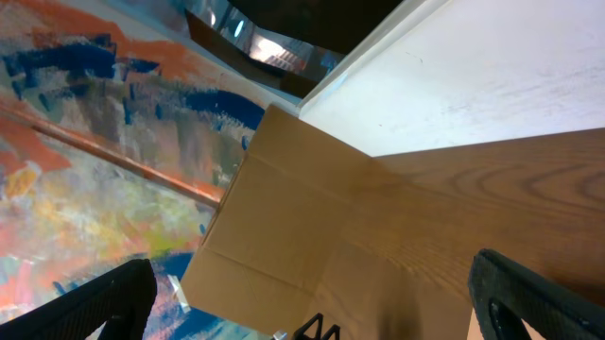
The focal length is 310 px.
(1) Ranking the surface at (167, 245) and the surface at (571, 39) by distance from the camera, which comes out farther?
Solution: the surface at (167, 245)
(2) How far back is the surface at (94, 178) relative to the surface at (498, 318), as seen by the camera? (Unit: mm) No need to be exact.
Solution: about 992 mm
(3) Is the distance from the camera to the surface at (409, 289) smaller than the distance from the camera to the surface at (192, 289)?
Solution: yes
(4) What distance separates the surface at (166, 161) from the camera? (Unit: mm) No need to be exact.
Solution: about 1127 mm
